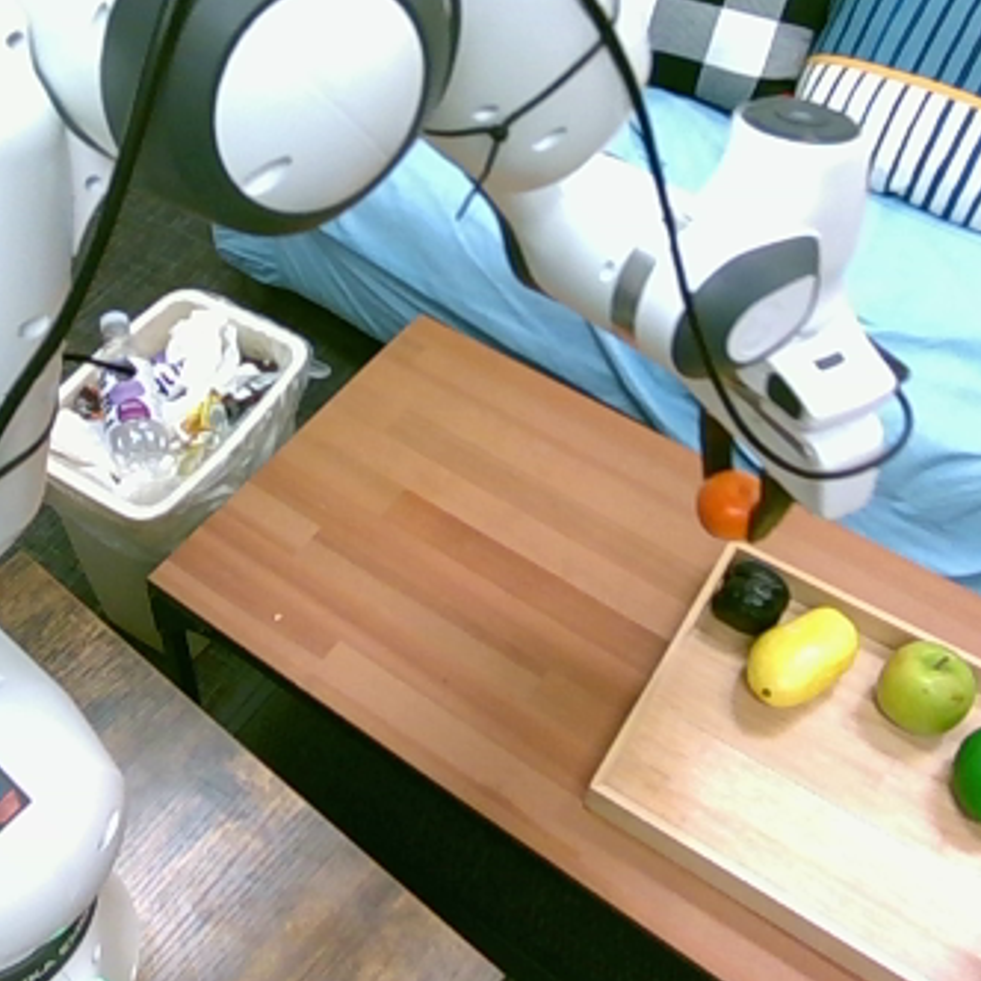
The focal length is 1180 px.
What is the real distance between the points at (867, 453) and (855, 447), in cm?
1.1
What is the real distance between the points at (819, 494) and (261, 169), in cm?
54.2
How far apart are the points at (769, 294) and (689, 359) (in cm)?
5.5
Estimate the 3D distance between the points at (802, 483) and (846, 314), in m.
0.114
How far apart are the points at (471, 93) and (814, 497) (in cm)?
43.9
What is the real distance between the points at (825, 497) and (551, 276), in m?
0.228
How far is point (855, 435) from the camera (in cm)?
72.6
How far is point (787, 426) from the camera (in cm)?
77.1
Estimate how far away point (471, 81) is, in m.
0.456
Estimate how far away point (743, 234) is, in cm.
64.4
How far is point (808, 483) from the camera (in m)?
0.764
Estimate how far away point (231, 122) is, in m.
0.338
